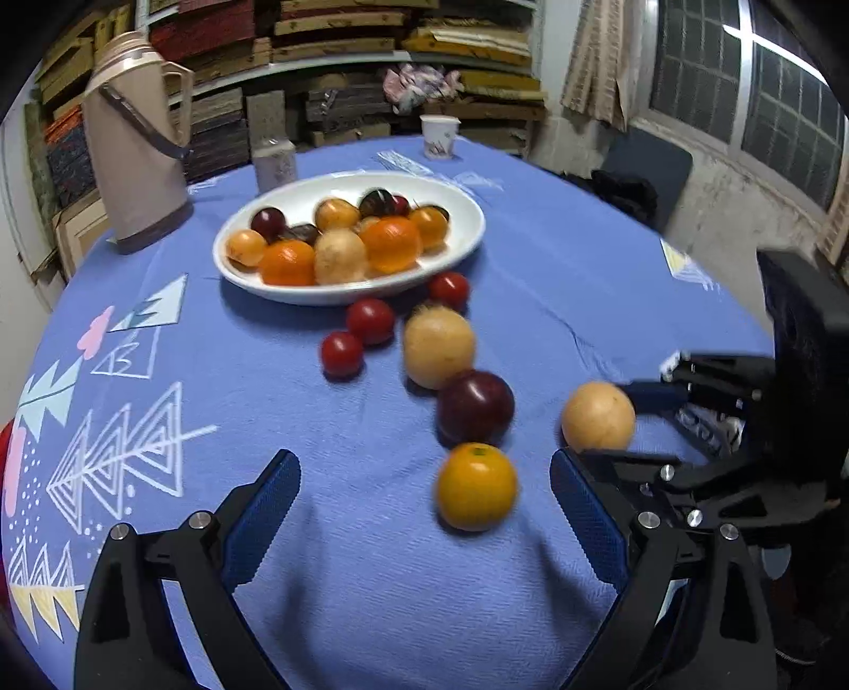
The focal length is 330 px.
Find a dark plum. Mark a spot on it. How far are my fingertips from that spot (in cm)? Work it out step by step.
Where the fingertips would meet: pixel (425, 446), depth ~ 13.1 cm
Dark plum: pixel (475, 407), depth ~ 14.6 cm
Ahead = object depth - fingertip depth = 14.6 - 13.1 = 1.5 cm
Right of the fingertips ~ 2.3 cm
Down from the fingertips ~ -1.4 cm
Total distance = sqrt(ahead**2 + right**2 + down**2) = sqrt(1.5**2 + 2.3**2 + (-1.4)**2) = 3.1 cm
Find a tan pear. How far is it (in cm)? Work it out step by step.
Location: (438, 346)
Edge pixels: (403, 347), (476, 347)
Size in the image = 476 - 403 = 73 px
Actual size ~ 3.9 cm
Distance from the camera = focal length * actual size / size in the image = 330 * 3.9 / 73 = 17.6 cm
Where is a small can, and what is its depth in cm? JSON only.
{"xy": [274, 162], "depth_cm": 35.8}
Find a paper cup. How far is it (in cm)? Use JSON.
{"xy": [441, 136], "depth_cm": 49.5}
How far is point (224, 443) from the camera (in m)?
0.158
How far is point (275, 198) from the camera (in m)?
0.316
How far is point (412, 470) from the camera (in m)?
0.156
